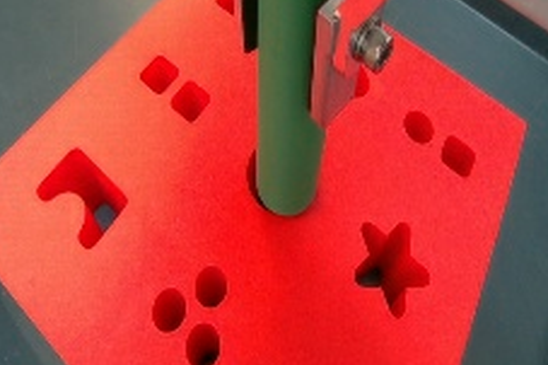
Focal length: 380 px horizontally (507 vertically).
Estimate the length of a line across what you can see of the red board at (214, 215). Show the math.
Physical size ≈ 23.8 cm
Edges: (29, 130), (468, 332)
Apparent size = √((468 - 29)² + (332 - 130)²) = 483 px
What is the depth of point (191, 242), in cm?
18.4
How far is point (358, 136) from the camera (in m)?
0.22
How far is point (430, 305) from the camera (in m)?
0.18
